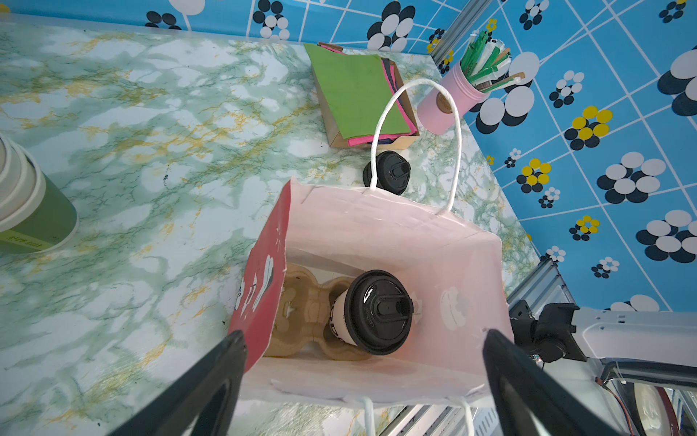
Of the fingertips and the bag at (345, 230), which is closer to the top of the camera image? The bag at (345, 230)
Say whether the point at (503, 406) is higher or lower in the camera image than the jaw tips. Lower
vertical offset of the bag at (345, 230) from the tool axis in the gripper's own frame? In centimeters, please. Down 5.6 cm
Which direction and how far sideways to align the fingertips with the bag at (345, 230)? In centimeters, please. Left 1.7 cm
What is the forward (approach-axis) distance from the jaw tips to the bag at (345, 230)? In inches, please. About 6.3 in
